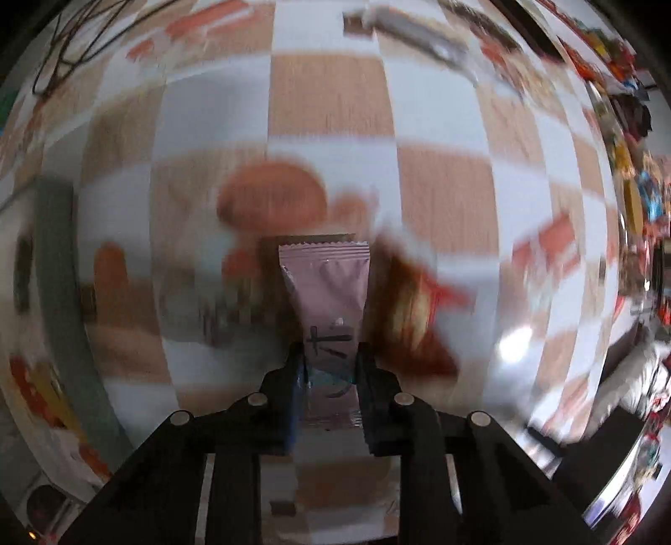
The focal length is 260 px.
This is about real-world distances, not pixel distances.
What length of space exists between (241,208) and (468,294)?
12.3 centimetres

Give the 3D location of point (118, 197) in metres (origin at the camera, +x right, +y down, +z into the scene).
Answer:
(-0.111, -0.047, 0.096)

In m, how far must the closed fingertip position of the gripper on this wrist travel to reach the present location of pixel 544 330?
0.16

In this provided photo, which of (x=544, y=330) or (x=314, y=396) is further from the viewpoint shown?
(x=544, y=330)

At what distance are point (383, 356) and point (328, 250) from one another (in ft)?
0.22

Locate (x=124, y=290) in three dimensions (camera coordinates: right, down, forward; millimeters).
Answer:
(-109, 2, 105)

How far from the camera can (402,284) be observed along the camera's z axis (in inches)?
4.81

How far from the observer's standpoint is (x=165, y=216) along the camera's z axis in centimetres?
10.2

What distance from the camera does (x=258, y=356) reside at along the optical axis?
0.392ft

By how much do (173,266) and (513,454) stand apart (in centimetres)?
15.0

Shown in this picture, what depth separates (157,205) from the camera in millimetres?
100

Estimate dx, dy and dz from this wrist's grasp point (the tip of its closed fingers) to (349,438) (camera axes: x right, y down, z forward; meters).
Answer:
(0.013, 0.061, 0.011)

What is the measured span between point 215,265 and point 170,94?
0.10m

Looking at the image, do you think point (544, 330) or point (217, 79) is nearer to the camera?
point (217, 79)

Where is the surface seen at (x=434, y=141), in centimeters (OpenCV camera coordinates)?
(5.4, -7.4, 11.0)

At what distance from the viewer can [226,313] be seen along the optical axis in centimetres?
11.3

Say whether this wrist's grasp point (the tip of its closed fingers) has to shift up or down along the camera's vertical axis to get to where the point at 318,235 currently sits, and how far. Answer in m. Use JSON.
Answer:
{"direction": "up", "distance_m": 0.057}

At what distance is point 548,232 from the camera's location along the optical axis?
0.418 feet

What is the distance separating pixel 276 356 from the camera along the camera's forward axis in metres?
0.12

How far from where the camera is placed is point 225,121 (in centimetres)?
9.8

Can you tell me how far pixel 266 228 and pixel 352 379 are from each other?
0.256 ft

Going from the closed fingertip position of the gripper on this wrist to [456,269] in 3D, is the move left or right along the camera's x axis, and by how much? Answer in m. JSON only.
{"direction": "right", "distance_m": 0.066}

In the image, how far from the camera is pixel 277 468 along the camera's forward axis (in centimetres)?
13.9

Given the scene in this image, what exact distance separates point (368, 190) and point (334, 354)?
7.4 cm
